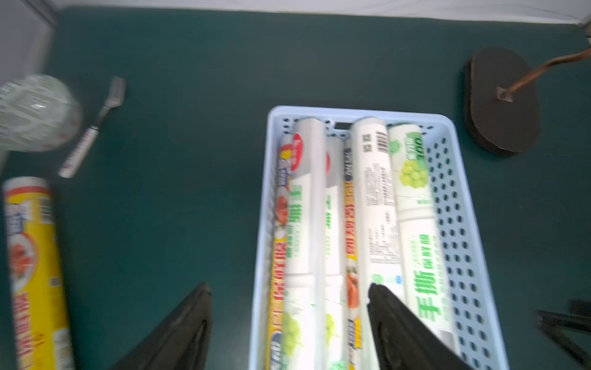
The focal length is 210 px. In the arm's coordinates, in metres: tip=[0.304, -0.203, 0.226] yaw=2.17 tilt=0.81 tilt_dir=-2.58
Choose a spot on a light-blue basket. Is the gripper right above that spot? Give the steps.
Light-blue basket: pixel (483, 353)
Spot straight below the gripper: (289, 275)
Gap right in the picture ~ 0.209 m
Gap up in the picture ~ -0.076 m
Picture right, in the arm's axes = (cos(yaw), sin(yaw)) = (cos(2.17), sin(2.17)) = (-0.564, 0.826)
Picture up, in the arm's axes = (-sin(yaw), cos(yaw)) = (-0.826, -0.564)
Move = gap right * picture right + gap up * picture up = 0.209 * (-0.564, 0.826) + (-0.076) * (-0.826, -0.564) = (-0.055, 0.215) m
Target = tip + move = (0.304, -0.203) + (-0.055, 0.215) = (0.249, 0.012) m
Length of the move = sqrt((-0.055)**2 + 0.215**2) = 0.222 m
Lined up (within 0.02 m)? 0.222 >= 0.02, so no
